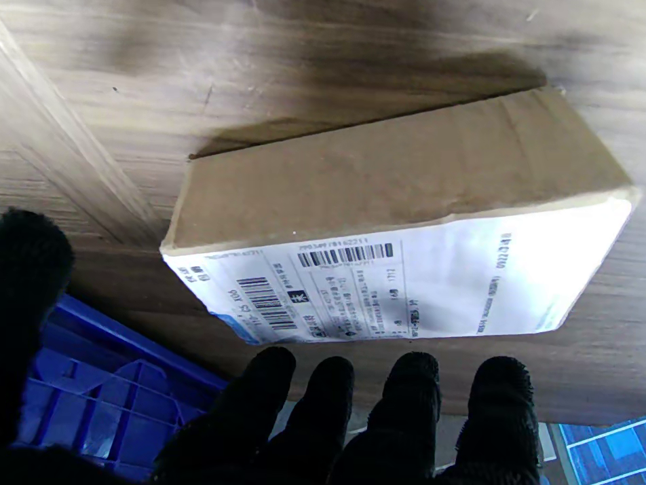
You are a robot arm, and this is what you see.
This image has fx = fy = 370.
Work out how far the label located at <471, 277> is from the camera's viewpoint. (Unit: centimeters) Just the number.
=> 11.6
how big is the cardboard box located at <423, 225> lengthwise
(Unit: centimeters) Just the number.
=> 13.0
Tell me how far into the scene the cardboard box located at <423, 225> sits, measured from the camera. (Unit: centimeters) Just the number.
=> 9.9
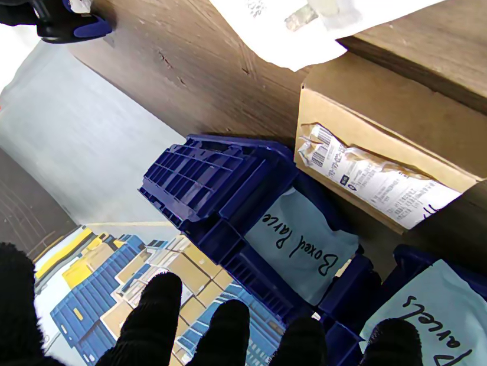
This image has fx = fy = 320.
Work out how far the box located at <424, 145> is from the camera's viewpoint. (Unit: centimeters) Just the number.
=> 16.2
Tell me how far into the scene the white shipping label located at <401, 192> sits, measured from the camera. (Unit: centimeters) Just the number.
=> 20.6
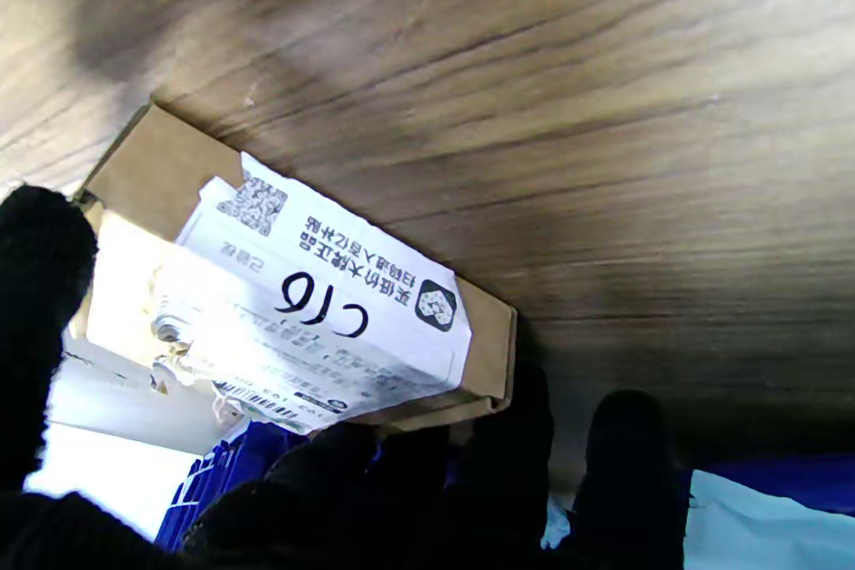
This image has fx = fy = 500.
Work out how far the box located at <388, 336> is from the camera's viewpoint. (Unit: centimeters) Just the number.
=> 10.5
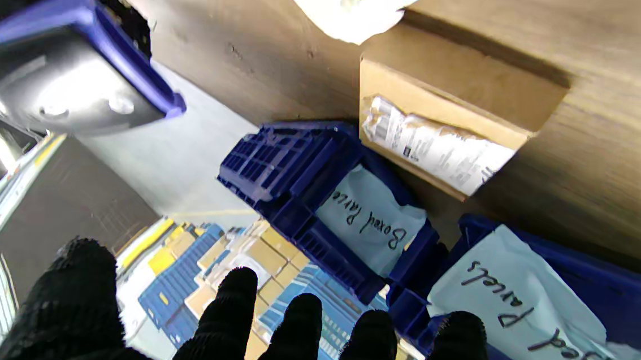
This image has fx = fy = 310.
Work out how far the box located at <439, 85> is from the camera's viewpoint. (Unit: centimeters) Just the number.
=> 17.4
